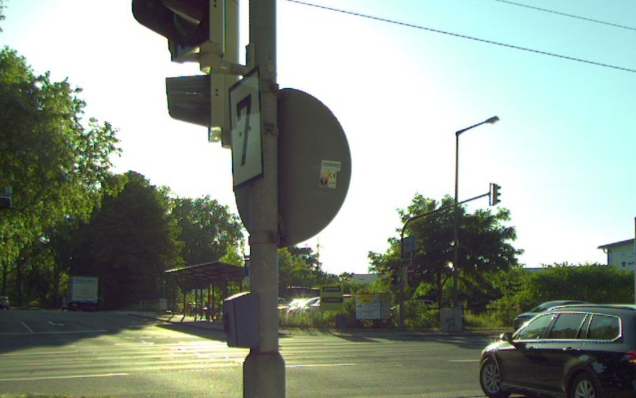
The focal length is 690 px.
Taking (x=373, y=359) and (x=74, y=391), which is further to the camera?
(x=373, y=359)

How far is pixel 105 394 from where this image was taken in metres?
9.99

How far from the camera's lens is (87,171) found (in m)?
39.8

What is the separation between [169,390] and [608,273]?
37547mm

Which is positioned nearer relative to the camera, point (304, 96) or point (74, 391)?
point (304, 96)

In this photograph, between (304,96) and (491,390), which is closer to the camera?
(304,96)

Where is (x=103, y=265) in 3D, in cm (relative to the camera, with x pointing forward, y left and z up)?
(7479, 2372, -703)

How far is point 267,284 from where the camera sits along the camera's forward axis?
255 centimetres

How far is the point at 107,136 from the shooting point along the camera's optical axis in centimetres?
4178

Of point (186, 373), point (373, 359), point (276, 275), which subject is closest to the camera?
point (276, 275)

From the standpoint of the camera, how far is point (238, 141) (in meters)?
2.55

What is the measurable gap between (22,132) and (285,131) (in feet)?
114

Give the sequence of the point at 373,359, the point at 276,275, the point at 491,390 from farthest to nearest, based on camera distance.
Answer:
1. the point at 373,359
2. the point at 491,390
3. the point at 276,275

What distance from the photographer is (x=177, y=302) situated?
52499mm

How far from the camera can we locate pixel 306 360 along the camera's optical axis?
1604 cm

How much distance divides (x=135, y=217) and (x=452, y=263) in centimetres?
4057

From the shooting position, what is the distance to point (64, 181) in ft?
132

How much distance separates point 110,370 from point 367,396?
6.80 metres

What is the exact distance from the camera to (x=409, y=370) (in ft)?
46.3

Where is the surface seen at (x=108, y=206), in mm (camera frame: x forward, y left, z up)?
(67605, 20712, -726)

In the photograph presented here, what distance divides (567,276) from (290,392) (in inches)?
1349

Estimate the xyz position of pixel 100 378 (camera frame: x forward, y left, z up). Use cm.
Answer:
(1292, 421, -331)

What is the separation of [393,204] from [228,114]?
3897 centimetres
